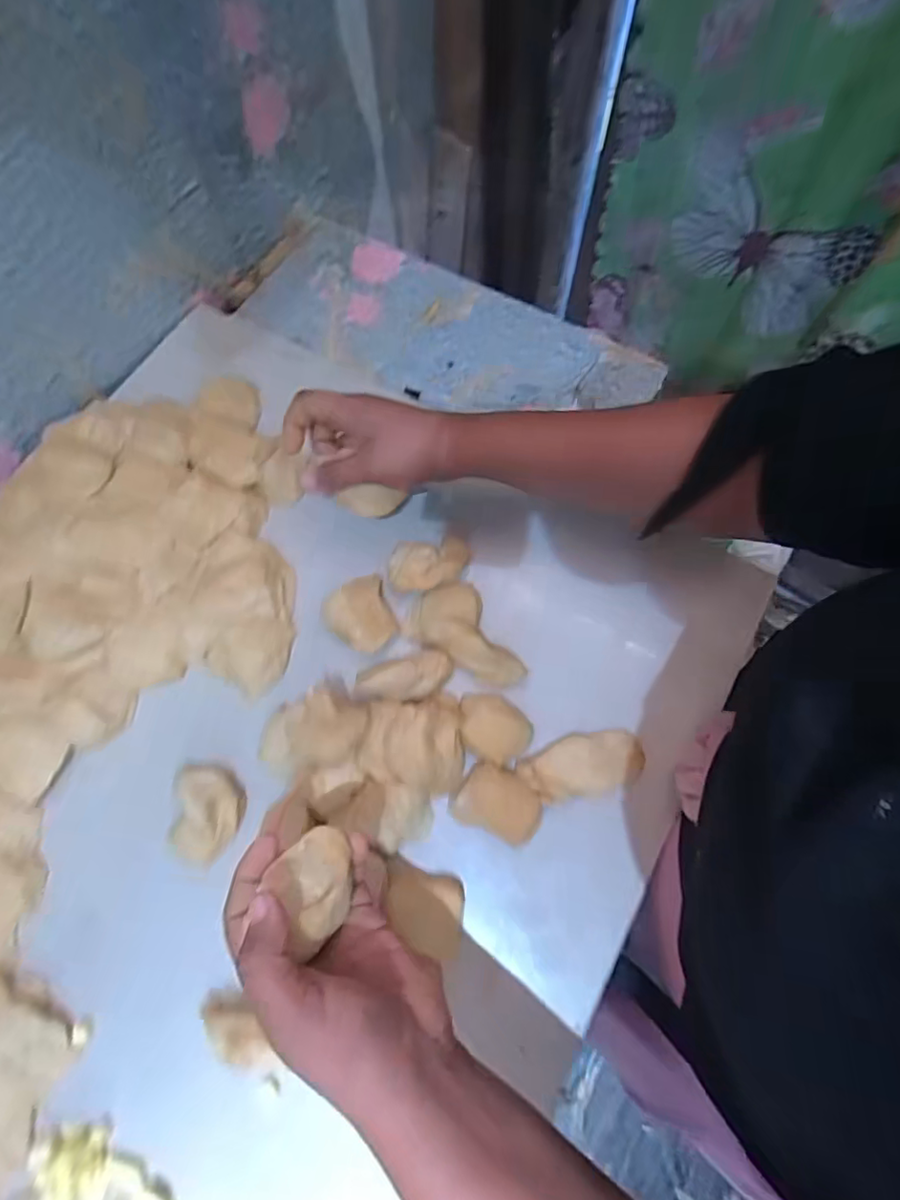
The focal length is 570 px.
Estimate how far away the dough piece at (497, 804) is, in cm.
40.6
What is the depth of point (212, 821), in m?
0.392
